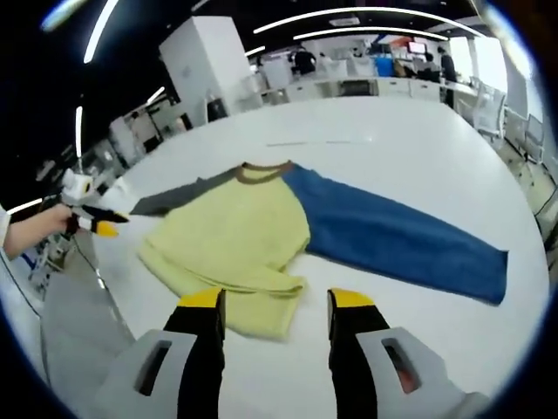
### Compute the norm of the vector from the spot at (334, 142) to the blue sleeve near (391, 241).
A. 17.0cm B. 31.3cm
B

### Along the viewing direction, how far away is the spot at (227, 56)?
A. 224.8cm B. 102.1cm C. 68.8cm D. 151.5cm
A

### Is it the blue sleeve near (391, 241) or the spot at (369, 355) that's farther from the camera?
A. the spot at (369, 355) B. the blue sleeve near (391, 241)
B

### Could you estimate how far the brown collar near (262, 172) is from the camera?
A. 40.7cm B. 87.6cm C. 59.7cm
A

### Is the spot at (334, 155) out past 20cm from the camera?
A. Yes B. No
A

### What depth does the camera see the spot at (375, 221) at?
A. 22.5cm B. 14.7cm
A

